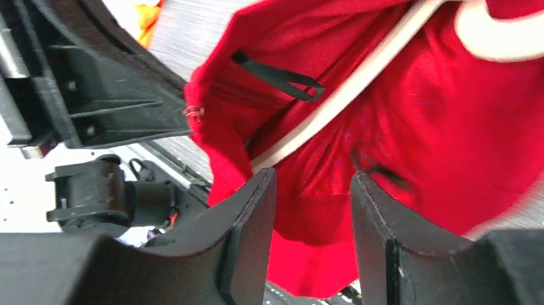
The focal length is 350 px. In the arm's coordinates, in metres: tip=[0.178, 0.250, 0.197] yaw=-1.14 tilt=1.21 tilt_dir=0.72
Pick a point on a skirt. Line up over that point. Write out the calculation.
Skirt: pixel (466, 131)
Where the gripper would land: (442, 197)
Gap right in the image ≈ 0.025 m
Gap up in the image ≈ 0.048 m
Image right, in the arm's axes = (cos(yaw), sin(yaw)) = (cos(-1.14), sin(-1.14)) = (0.418, -0.909)
Image up, in the arm's axes = (-sin(yaw), cos(yaw)) = (0.909, 0.418)
Move = gap right × image right + gap up × image up = 0.025 × (0.418, -0.909) + 0.048 × (0.909, 0.418) = (0.054, -0.003) m
New position = tip + move = (0.178, 0.250) + (0.054, -0.003) = (0.232, 0.247) m
Distance to move = √(0.054² + (-0.003)²) = 0.054 m
Lined up to begin with (within 0.02 m)? 0.054 ≥ 0.02, so no
